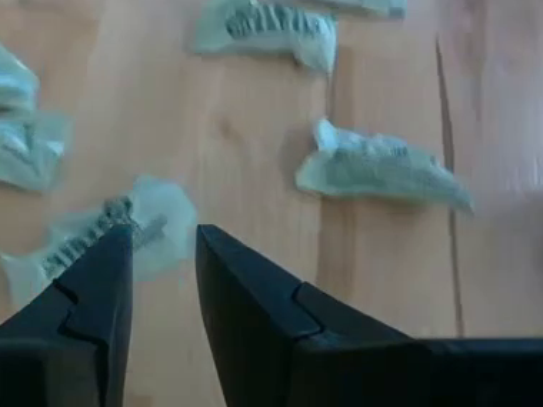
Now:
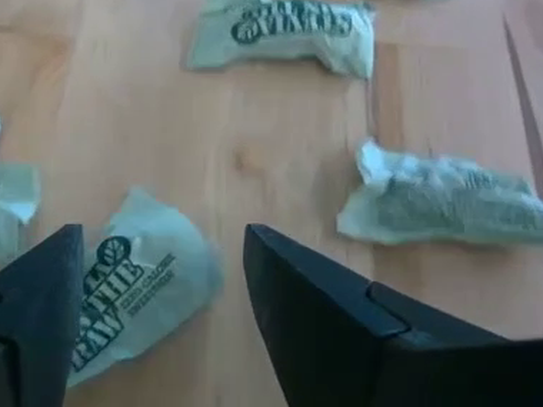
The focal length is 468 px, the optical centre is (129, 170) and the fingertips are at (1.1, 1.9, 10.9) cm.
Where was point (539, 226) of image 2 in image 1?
[440, 188]
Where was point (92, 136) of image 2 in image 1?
[110, 97]
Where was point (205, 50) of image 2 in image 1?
[204, 38]
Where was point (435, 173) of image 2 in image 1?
[371, 146]
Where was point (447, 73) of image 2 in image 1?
[389, 74]
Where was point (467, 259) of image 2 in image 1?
[388, 208]
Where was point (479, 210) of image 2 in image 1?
[399, 175]
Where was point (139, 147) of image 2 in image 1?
[147, 109]
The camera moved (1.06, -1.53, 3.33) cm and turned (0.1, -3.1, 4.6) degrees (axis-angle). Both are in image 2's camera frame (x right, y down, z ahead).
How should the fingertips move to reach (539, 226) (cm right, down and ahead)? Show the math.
Same point in image 1: (440, 188)
Lens distortion: small
Corrected for the turn = (440, 188) rotated by (-0.1, 3.1, -4.6) degrees = (478, 163)
Parallax in y = 163 - 226 = -63 px
Pixels from centre = 163 - 170 = -7 px
Depth = (focal length * move down - pixels from centre * move ahead) / parallax = (468 * (-1.53) - (-7) * 3.33) / (-63) = (-716.04 - (-23.31)) / (-63) = -692.73 / (-63) = 11.0 cm
Right of the camera ≈ 9.8 cm
Down from the camera ≈ 1.3 cm
From the fingertips = (right, down, depth) - fingertips = (9.8, 1.3, 11.0) - (1.1, 1.9, 10.9) = (8.7, -0.6, 0.1) cm
Would the fingertips close on that exact spot? no
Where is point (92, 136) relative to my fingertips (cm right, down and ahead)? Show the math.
Same point in image 1: (110, 97)
Lens distortion: small
Corrected for the turn = (110, 97) rotated by (-0.1, 3.1, -4.6) degrees = (130, 99)
Parallax in x = 130 - 92 = 38 px
Pixels from centre = 130 - 129 = 1 px
Depth = (focal length * move right - pixels from centre * move ahead) / parallax = (468 * 1.06 - 1 * 3.33) / 38 = (496.08 - 3.33) / 38 = 492.75 / 38 = 13.0 cm
Right of the camera = (x - centre x) * depth / focal length = (92 - 129) * 13.0 / 468 = -1.0 cm
Down from the camera = (y - centre y) * depth / focal length = (136 - 170) * 13.0 / 468 = -0.9 cm
From the fingertips = (right, down, depth) - fingertips = (-1.0, -0.9, 13.0) - (1.1, 1.9, 10.9) = (-2.1, -2.8, 2.1) cm
Would the fingertips close on that exact spot? no
